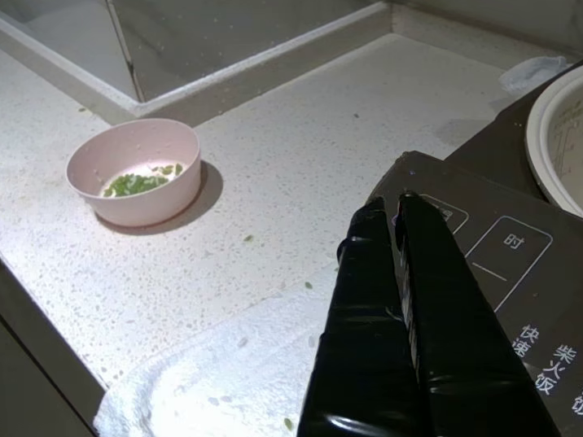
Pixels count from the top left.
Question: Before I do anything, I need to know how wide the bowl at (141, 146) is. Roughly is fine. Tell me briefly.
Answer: About 0.12 meters across.

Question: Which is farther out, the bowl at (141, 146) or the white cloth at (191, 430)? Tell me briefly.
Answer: That would be the bowl.

